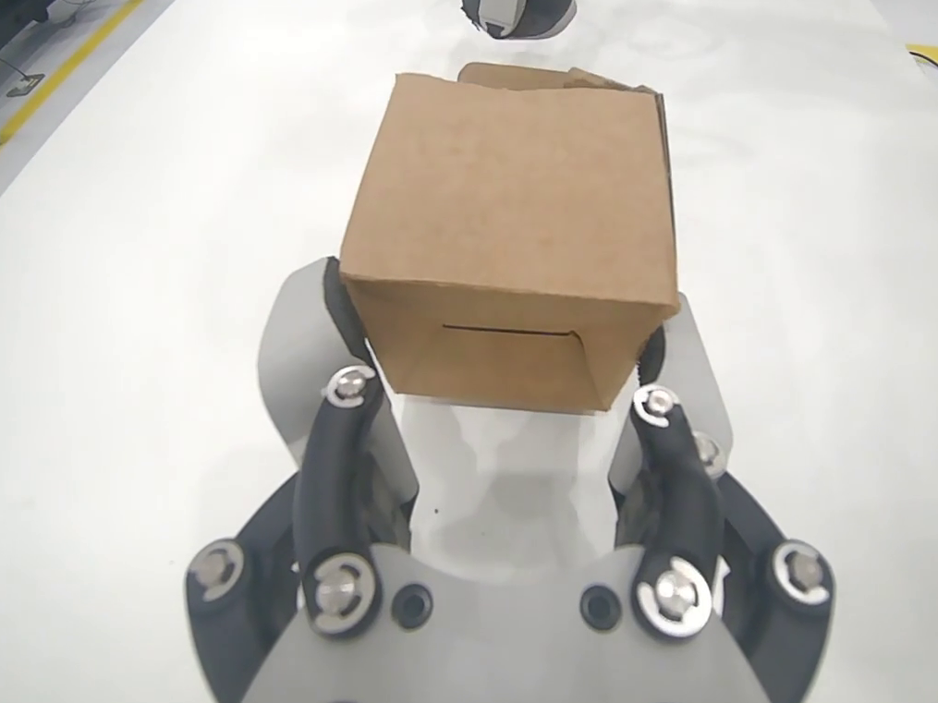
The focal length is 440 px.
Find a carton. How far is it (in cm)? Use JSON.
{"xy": [512, 188], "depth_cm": 10.9}
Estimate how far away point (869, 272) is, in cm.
20.3
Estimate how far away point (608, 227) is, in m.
0.106
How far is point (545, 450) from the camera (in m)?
0.165
